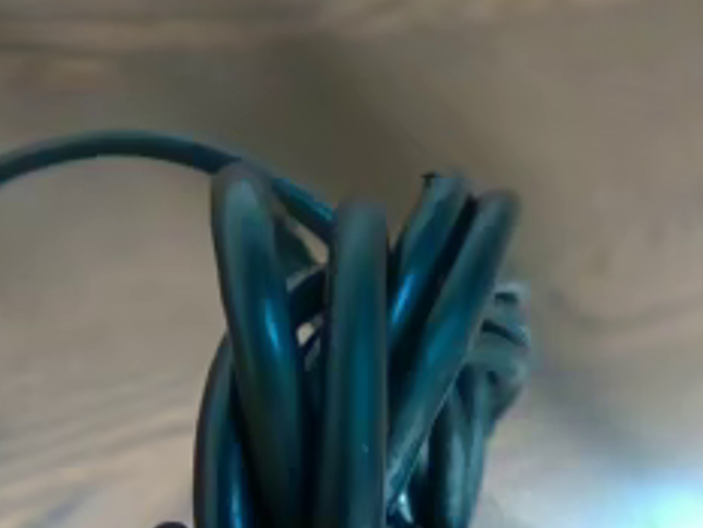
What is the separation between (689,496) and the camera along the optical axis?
0.659m

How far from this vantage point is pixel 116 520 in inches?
16.31

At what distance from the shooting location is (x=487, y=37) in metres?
0.645

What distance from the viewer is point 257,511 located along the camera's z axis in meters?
0.087

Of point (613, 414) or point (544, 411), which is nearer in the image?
point (544, 411)

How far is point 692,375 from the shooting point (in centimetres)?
69.4

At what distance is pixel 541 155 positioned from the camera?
65.2 cm

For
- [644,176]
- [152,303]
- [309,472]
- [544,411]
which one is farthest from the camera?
[644,176]

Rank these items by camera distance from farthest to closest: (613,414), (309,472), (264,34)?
1. (613,414)
2. (264,34)
3. (309,472)

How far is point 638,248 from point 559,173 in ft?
0.277

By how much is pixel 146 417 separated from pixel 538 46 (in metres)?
0.394

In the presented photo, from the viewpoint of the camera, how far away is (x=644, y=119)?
28.94 inches

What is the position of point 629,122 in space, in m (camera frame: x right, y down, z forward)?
(0.200, -0.104, 0.723)

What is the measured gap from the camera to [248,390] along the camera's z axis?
0.088 meters

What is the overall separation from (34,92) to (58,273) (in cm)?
8.5

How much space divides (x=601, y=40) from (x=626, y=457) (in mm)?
301

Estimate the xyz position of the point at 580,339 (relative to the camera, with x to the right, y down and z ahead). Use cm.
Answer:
(14.3, 4.7, 63.0)

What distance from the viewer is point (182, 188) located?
47.4 centimetres

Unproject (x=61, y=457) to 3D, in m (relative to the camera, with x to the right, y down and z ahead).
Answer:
(-0.122, 0.081, 0.406)

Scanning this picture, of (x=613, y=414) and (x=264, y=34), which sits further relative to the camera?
(x=613, y=414)

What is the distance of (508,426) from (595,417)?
7.9cm

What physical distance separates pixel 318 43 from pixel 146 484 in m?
0.263
